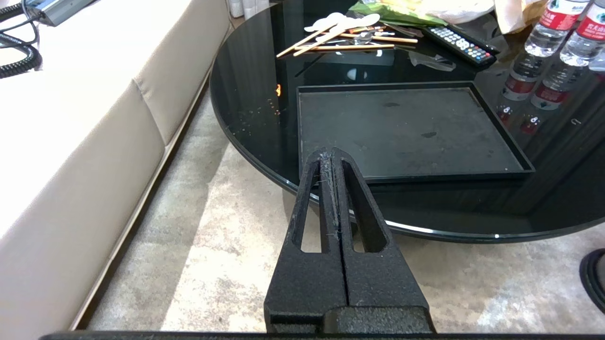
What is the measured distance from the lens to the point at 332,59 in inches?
27.68

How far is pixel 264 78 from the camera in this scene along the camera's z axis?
25.61 inches

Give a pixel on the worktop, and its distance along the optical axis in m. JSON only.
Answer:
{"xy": [246, 95], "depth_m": 0.611}

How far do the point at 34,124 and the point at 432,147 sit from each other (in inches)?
30.57

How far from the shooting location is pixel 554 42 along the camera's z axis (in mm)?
669

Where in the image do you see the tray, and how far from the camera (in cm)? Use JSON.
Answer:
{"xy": [406, 128], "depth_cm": 54.1}

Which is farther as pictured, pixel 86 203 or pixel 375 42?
pixel 375 42

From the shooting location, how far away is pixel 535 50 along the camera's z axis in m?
0.696

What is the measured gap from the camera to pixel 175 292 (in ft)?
2.569

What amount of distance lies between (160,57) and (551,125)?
93.1cm

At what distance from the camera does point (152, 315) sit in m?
0.748

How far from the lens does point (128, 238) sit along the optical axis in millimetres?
890

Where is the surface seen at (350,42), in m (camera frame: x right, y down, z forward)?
(0.109, -0.327, 0.753)

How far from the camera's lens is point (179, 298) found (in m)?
0.774

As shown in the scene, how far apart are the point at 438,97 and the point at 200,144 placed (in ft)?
2.782

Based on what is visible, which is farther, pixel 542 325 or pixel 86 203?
pixel 542 325

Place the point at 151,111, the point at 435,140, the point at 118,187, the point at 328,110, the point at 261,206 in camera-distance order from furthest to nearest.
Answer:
the point at 261,206, the point at 151,111, the point at 118,187, the point at 328,110, the point at 435,140

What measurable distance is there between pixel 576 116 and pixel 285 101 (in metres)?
0.545

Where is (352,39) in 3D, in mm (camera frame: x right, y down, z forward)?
(117, -340, 763)
